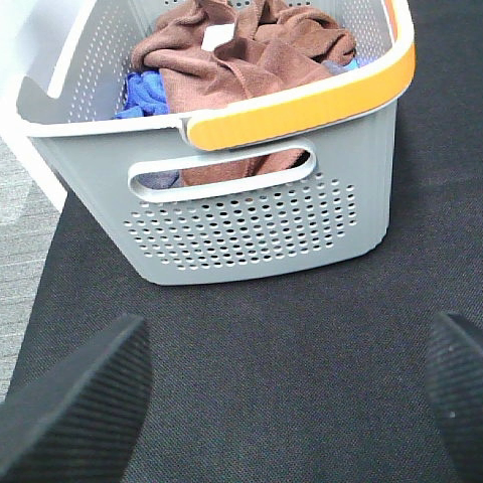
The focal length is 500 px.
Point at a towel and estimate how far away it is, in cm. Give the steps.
Pixel: (279, 47)
Edges: (132, 62), (353, 36)
Size in pixels = sqrt((353 - 132)^2 + (62 - 36)^2) = 223 px
Actual size: about 23.4 cm
Distance from the camera = focal length * actual size / size in pixels = 500 * 23.4 / 223 = 52.5 cm
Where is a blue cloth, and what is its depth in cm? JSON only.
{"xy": [146, 95], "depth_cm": 49.7}
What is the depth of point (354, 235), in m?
0.399
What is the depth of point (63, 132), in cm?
28.9
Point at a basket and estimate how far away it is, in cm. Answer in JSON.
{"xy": [316, 213], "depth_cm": 36.5}
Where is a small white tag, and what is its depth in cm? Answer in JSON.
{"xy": [218, 34], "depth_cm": 48.9}
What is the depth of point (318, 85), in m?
0.275
